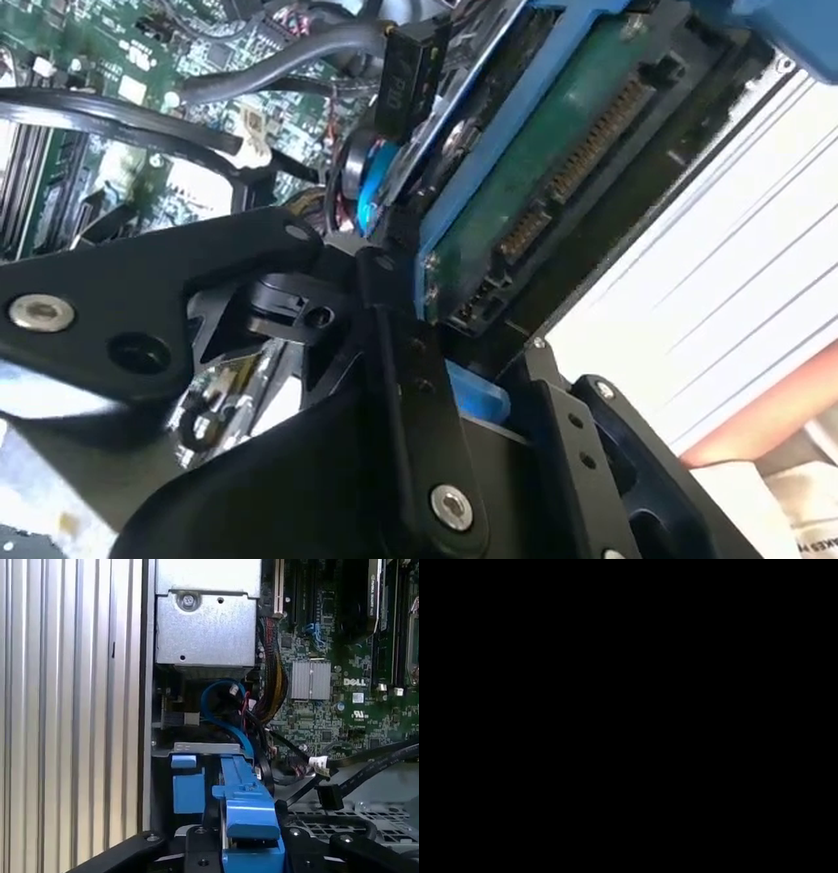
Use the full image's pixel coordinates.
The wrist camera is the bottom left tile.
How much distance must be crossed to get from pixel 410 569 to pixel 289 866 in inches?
14.44

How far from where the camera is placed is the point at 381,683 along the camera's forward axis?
313 millimetres

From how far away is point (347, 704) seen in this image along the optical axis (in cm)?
33.1

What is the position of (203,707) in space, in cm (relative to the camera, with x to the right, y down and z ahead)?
(-0.6, -0.7, 25.8)

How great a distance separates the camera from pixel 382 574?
0.256 m

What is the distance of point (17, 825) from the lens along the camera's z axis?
0.349 m

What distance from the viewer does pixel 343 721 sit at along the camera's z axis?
1.086 feet

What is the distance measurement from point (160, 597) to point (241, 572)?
0.053 meters

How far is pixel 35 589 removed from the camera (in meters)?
0.346

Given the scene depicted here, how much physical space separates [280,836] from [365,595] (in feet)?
0.807

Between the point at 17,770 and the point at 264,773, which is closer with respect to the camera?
the point at 264,773

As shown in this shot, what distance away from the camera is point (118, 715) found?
35.0 centimetres

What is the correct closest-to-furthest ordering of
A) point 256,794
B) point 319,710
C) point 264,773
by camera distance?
1. point 256,794
2. point 264,773
3. point 319,710

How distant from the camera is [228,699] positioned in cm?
26.4

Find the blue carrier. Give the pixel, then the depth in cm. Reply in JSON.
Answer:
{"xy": [249, 819], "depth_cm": 10.4}

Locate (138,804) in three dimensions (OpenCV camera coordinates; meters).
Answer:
(-0.045, 0.056, 0.183)

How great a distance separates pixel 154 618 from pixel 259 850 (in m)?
0.145

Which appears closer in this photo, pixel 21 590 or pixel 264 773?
pixel 264 773
